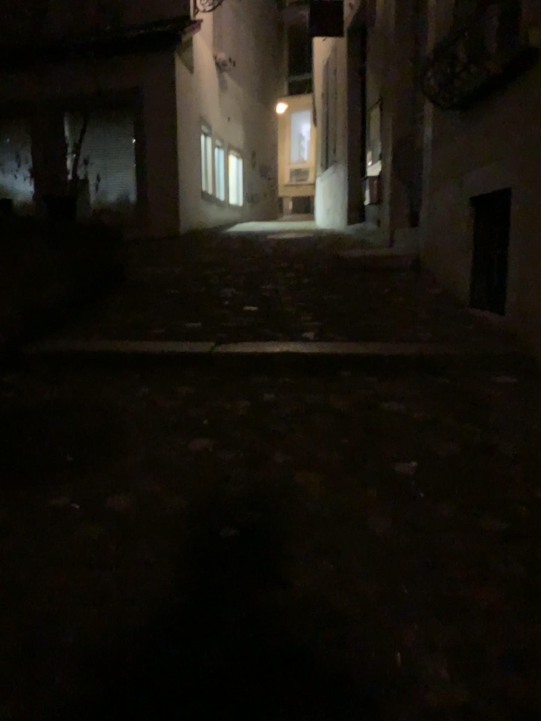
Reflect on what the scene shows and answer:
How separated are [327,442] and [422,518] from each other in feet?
1.86

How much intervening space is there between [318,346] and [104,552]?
1836 millimetres

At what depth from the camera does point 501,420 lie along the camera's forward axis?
2.62 m

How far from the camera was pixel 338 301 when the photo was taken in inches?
169

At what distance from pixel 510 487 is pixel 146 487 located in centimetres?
129

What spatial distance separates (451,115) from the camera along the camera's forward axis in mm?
4414

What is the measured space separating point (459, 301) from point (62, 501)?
123 inches

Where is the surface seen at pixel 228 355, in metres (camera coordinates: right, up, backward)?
(-0.22, -0.01, -3.27)

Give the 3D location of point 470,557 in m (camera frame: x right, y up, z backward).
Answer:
(0.61, -0.62, -1.83)

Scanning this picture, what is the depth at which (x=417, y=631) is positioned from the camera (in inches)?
62.0

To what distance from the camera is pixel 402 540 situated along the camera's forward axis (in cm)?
191

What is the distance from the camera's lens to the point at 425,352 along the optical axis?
326cm

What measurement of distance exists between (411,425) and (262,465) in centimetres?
70

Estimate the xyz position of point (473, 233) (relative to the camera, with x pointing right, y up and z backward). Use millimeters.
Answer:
(1396, 813, -4145)

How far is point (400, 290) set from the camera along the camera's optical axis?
15.1 ft

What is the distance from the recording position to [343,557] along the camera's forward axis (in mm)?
1848

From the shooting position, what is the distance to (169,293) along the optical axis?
453cm
